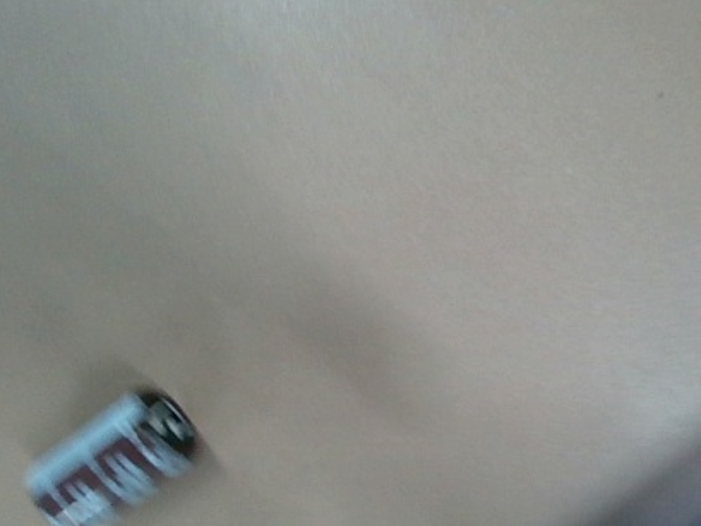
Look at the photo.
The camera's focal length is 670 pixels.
To push the electrolytic capacitor off the nearer of the photo's left and right edges, which side of it do I poke, right or left?
Answer: right
Would panning the wrist camera slightly right bring the electrolytic capacitor nearer the image centre?
Answer: no
